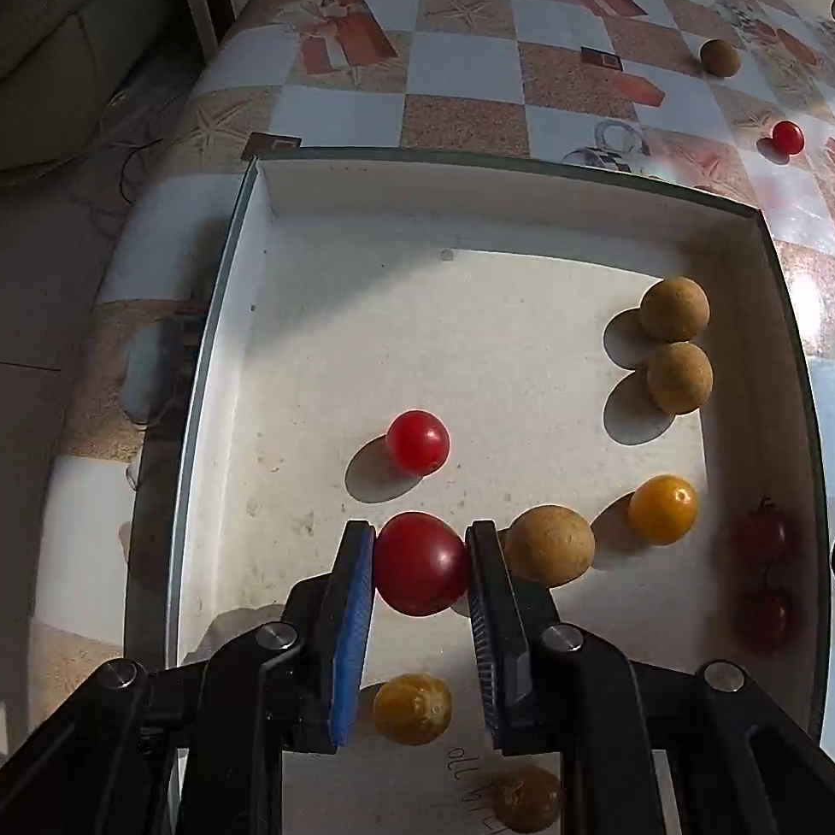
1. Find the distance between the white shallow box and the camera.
Looking through the camera, the white shallow box is about 194 millimeters away.
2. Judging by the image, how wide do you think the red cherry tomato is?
Width-wise, the red cherry tomato comes in at 19 millimeters.
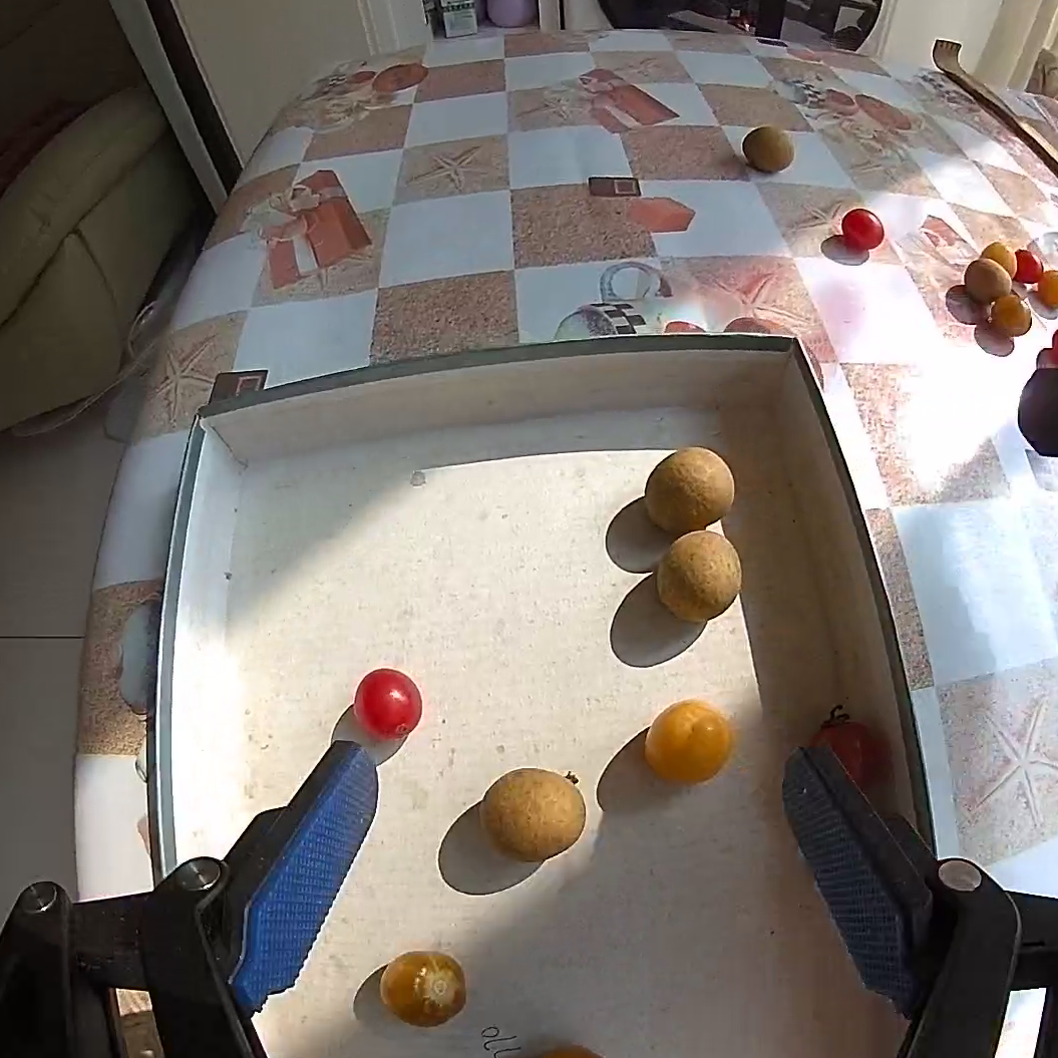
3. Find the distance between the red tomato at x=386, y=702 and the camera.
Looking through the camera, the red tomato at x=386, y=702 is about 163 millimeters away.
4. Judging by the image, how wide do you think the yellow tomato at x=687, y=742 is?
Width-wise, the yellow tomato at x=687, y=742 comes in at 25 millimeters.
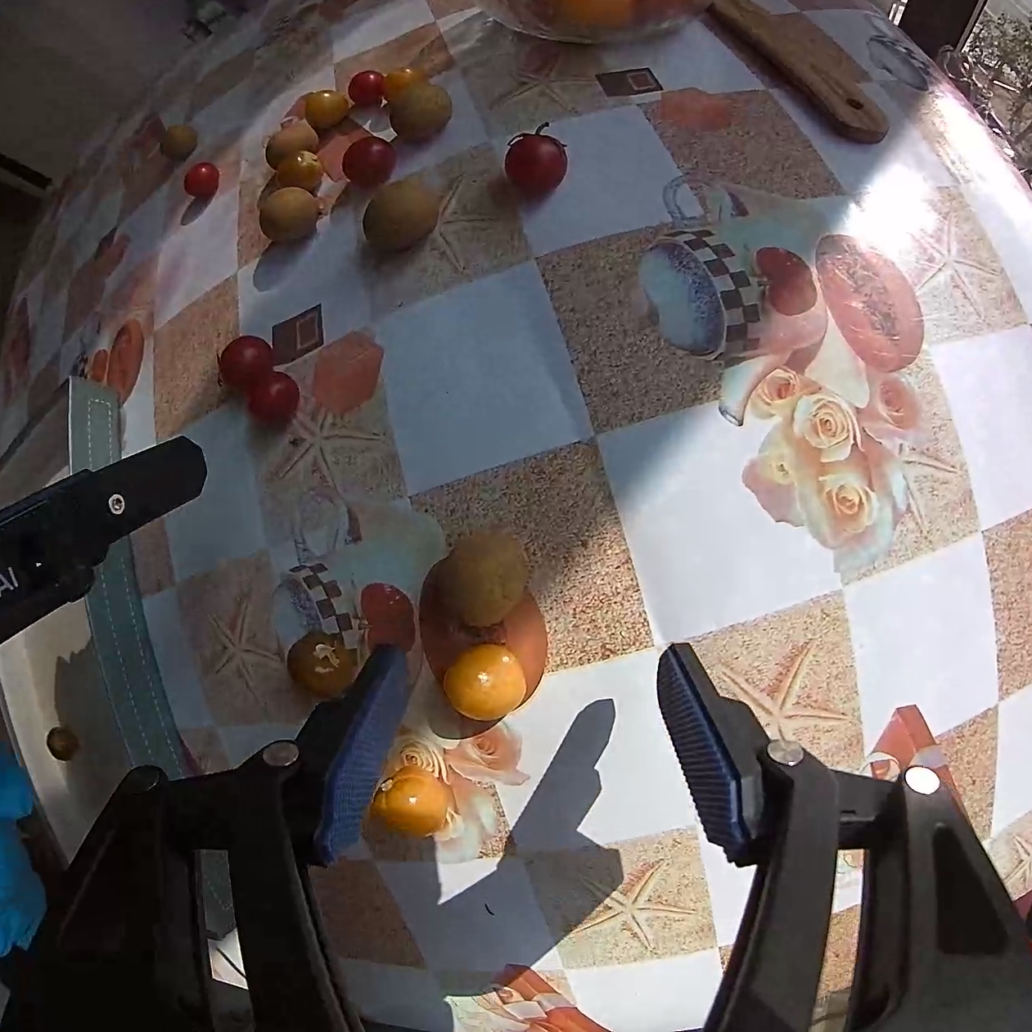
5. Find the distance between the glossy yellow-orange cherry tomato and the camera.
Looking through the camera, the glossy yellow-orange cherry tomato is about 137 millimeters away.
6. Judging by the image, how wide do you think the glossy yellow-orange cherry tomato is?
Width-wise, the glossy yellow-orange cherry tomato comes in at 24 millimeters.
